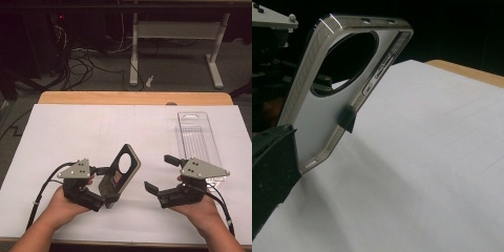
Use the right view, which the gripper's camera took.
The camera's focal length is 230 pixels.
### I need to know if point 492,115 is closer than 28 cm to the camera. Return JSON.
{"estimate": false}

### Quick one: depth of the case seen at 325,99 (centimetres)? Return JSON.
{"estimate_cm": 16.1}

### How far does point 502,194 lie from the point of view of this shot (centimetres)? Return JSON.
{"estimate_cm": 22.9}

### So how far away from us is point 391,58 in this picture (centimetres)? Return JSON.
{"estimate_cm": 16.3}

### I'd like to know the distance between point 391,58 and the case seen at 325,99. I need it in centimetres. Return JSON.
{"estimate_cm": 5.4}

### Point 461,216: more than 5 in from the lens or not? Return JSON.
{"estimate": true}

